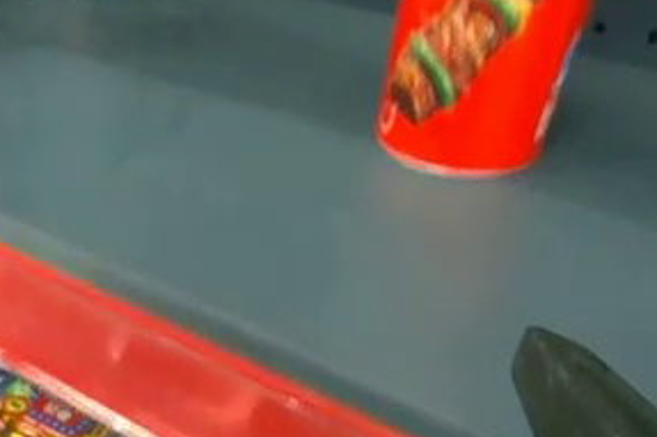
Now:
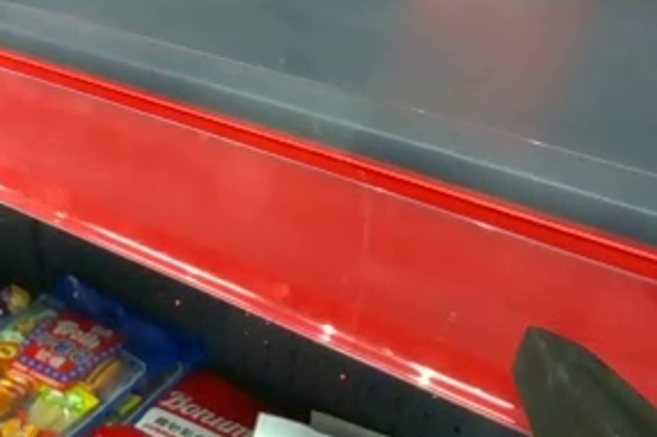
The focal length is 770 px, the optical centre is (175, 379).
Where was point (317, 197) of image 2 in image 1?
[292, 418]
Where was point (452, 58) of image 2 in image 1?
[403, 278]
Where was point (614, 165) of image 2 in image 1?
[516, 409]
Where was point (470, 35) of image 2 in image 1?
[420, 249]
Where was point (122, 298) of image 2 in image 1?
hidden
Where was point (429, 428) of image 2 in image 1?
out of view
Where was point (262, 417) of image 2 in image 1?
out of view
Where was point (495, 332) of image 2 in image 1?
out of view
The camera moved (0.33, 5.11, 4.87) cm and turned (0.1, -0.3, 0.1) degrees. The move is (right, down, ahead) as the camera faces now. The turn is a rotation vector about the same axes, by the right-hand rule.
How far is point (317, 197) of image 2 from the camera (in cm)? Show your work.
In image 1: (292, 418)
Lens distortion: small
Corrected for the turn = (292, 418) rotated by (-0.1, 0.3, -0.1) degrees = (296, 419)
Shift in y = 419 − 197 = 222 px
Pixels from centre = 419 − 379 = 40 px
Depth = (focal length × move down − pixels from centre × move ahead) ÷ shift = (770 × 5.11 − 40 × 4.87) ÷ 222 = (3934.7 − 194.8) ÷ 222 = 3739.9 ÷ 222 = 16.8 cm
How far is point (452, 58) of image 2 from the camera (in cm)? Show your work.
In image 1: (403, 278)
Lens distortion: small
Corrected for the turn = (403, 278) rotated by (-0.1, 0.3, -0.1) degrees = (407, 279)
Shift in y = 279 − 58 = 221 px
Pixels from centre = 279 − 379 = -100 px
Depth = (focal length × move down − pixels from centre × move ahead) ÷ shift = (770 × 5.11 − (-100) × 4.87) ÷ 221 = (3934.7 − (-487)) ÷ 221 = 4421.7 ÷ 221 = 20.0 cm
